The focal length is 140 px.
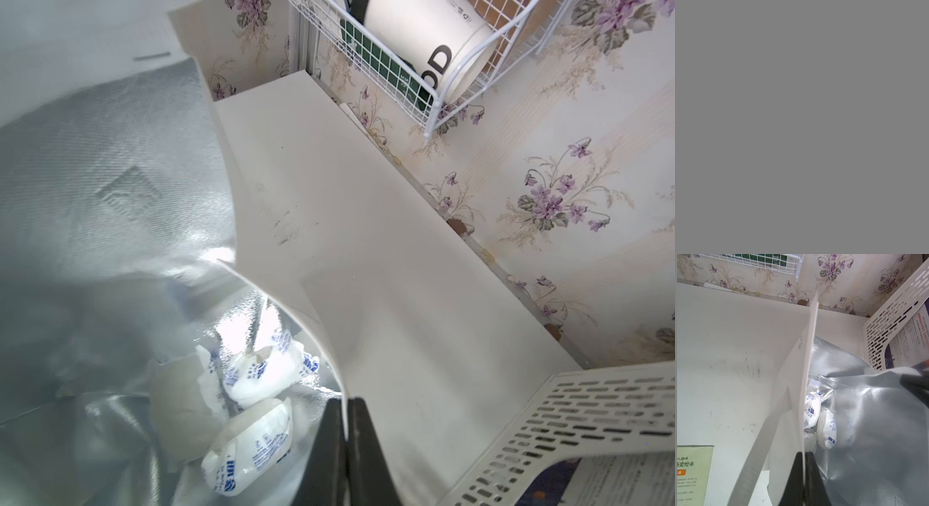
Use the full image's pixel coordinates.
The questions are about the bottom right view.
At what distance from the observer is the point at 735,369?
1.319 ft

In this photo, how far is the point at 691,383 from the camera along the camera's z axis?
1.206ft

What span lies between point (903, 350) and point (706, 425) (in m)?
0.548

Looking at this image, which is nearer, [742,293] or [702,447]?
[702,447]

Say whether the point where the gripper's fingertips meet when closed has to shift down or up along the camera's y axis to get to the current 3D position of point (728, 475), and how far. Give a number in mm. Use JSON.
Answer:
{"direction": "down", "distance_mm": 158}

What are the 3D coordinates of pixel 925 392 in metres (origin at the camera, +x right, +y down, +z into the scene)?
(0.128, 0.012, 0.146)

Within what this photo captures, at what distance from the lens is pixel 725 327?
0.430m

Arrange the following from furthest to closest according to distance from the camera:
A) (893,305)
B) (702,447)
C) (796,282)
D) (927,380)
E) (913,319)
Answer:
(796,282) → (893,305) → (913,319) → (702,447) → (927,380)

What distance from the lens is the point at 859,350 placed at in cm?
52.9

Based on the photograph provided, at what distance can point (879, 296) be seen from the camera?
0.551 meters

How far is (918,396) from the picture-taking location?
0.151 metres

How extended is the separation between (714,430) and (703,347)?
21.7 cm

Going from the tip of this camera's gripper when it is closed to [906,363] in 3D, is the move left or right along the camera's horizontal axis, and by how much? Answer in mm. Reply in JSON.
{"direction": "right", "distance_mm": 280}

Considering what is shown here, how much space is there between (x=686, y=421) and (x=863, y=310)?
70.9 cm

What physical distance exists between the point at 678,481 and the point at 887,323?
2.182ft

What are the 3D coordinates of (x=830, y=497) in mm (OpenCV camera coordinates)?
(49, 192, 248)

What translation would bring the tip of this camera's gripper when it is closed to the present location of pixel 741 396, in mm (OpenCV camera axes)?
(-167, -7, 291)

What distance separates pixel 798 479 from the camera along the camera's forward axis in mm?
70

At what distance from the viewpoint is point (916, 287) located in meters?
0.354

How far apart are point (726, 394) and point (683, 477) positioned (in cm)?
18.6

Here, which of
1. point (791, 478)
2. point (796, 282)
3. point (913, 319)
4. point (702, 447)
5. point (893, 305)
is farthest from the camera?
point (796, 282)

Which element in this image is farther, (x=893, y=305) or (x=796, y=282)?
(x=796, y=282)

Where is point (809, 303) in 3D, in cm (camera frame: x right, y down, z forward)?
(2.7, -28.3, 55.4)

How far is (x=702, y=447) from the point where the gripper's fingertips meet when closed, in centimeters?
35.0

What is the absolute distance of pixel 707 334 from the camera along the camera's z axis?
0.412 m

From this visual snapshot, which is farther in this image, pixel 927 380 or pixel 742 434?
pixel 742 434

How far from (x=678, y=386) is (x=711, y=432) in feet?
0.457
